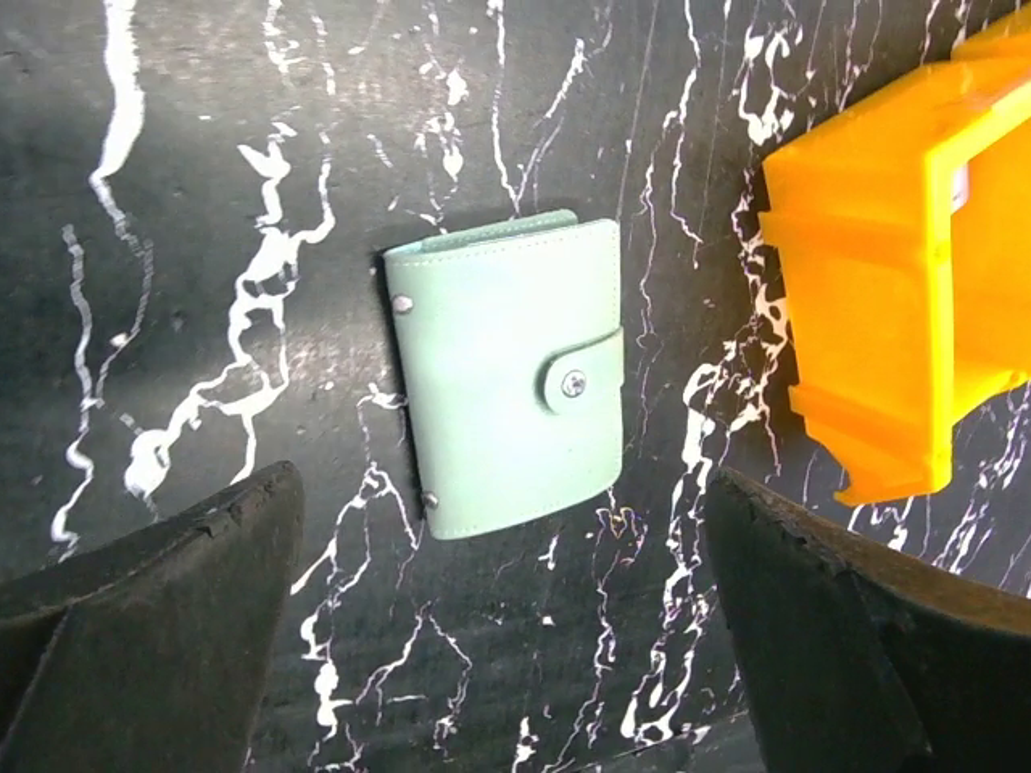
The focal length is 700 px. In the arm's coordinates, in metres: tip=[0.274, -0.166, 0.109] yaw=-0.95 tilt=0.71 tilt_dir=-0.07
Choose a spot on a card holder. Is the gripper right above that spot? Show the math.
Card holder: at (503, 290)
Where the gripper would land: (363, 359)
Error right in the image: about 0.042 m
Error up in the image: about 0.022 m
Image right, in the arm's axes = (cos(yaw), sin(yaw)) = (cos(-0.95), sin(-0.95)) = (0.582, -0.813)
Image up, in the arm's axes = (-sin(yaw), cos(yaw)) = (0.813, 0.582)
Move = error right * image right + error up * image up = 0.042 * (0.582, -0.813) + 0.022 * (0.813, 0.582) = (0.042, -0.021) m
New position = tip + move = (0.274, -0.166) + (0.042, -0.021) = (0.316, -0.187) m
Distance to move = sqrt(0.042^2 + (-0.021)^2) = 0.047 m
Lined up (within 0.02 m)? 0.047 >= 0.02, so no
